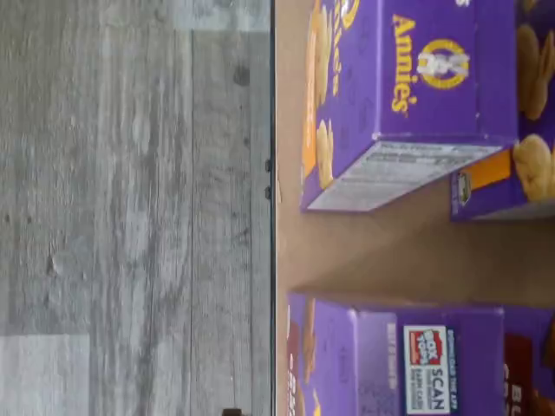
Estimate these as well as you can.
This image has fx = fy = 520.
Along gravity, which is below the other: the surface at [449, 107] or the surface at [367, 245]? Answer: The surface at [367, 245].
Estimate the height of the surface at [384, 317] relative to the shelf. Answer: 202 millimeters.
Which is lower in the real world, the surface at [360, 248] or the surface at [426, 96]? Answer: The surface at [360, 248].
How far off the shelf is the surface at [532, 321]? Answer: 81 millimeters.
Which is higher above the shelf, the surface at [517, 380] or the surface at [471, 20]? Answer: The surface at [471, 20].
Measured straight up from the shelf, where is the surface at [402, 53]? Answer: 200 millimeters.
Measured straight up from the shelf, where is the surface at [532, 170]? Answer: 101 millimeters.
